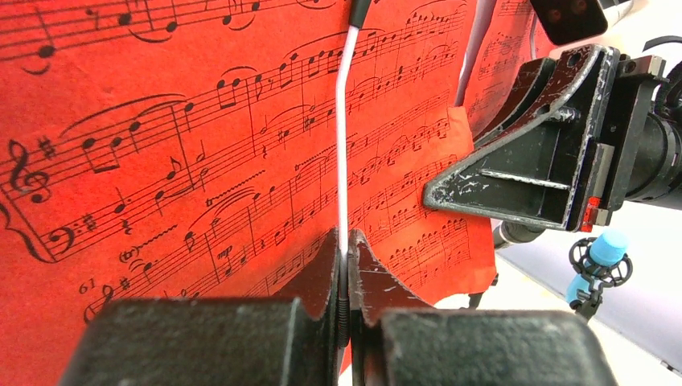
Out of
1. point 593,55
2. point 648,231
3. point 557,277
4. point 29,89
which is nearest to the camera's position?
point 29,89

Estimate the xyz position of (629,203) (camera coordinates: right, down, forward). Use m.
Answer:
(0.572, 0.020, 0.695)

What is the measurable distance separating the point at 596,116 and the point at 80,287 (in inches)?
9.24

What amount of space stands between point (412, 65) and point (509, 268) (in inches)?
34.31

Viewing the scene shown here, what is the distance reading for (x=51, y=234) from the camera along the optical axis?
0.085 m

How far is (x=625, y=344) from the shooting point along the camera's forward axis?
0.720 meters

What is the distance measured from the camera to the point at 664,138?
20.1 cm

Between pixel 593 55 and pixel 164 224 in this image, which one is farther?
pixel 593 55

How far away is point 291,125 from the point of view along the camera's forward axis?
12.2cm

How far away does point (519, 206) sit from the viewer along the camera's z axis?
0.652 feet

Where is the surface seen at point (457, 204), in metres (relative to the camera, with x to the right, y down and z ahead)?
(0.061, 0.006, 0.192)

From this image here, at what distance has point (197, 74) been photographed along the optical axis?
0.304 feet

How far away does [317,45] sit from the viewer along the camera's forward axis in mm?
115

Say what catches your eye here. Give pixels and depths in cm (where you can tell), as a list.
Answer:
- wire (341,161)
- sheets (161,145): 9.4 cm

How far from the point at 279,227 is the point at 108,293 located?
0.059 meters

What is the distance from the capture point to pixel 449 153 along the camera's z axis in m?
0.195

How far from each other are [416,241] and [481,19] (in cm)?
12.7

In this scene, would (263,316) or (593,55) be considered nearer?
(263,316)
